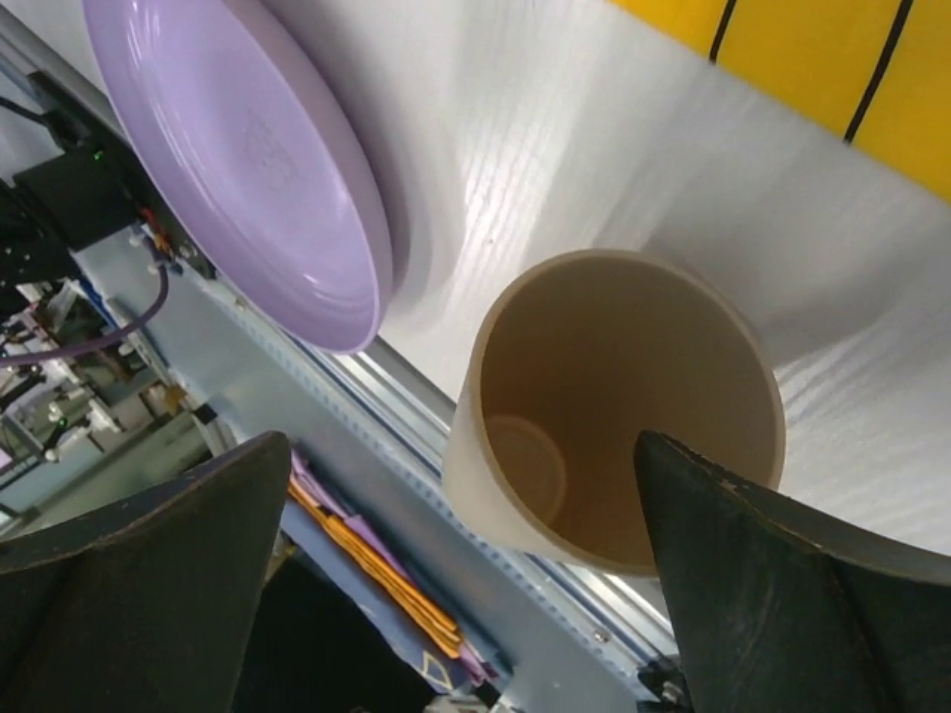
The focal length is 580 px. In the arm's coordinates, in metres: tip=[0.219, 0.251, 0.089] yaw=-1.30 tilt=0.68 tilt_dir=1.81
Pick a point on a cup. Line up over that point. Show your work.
Cup: pixel (605, 348)
Going straight down, the gripper lands at: (562, 338)
Offset right in the picture ≈ 0.011 m
Offset up in the picture ≈ -0.003 m
Picture right, in the arm's axes = (cos(yaw), sin(yaw)) = (cos(-1.30), sin(-1.30)) = (0.267, -0.964)
Picture up, in the arm's axes = (-sin(yaw), cos(yaw)) = (0.964, 0.267)
Move = offset right × picture right + offset up × picture up = 0.011 × (0.267, -0.964) + (-0.003) × (0.964, 0.267) = (0.000, -0.011) m
Target = tip + move = (0.219, 0.251) + (0.000, -0.011) = (0.219, 0.240) m
Distance to move = √(0.000² + (-0.011)²) = 0.011 m
Lined up before moving (within 0.02 m)? 0.011 < 0.02, so yes
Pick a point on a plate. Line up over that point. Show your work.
Plate: pixel (235, 127)
Going straight down, the gripper lands at: (562, 338)
Offset right in the picture ≈ -0.210 m
Offset up in the picture ≈ -0.015 m (measured parallel to the ground, though from here the point appears above the landing spot)
Picture right, in the arm's axes = (cos(yaw), sin(yaw)) = (cos(-1.30), sin(-1.30)) = (0.267, -0.964)
Picture up, in the arm's axes = (-sin(yaw), cos(yaw)) = (0.964, 0.267)
Move = offset right × picture right + offset up × picture up = -0.210 × (0.267, -0.964) + (-0.015) × (0.964, 0.267) = (-0.071, 0.198) m
Target = tip + move = (0.219, 0.251) + (-0.071, 0.198) = (0.148, 0.449) m
Distance to move = √((-0.071)² + 0.198²) = 0.210 m
Lined up before moving (within 0.02 m)? 0.210 ≥ 0.02, so no
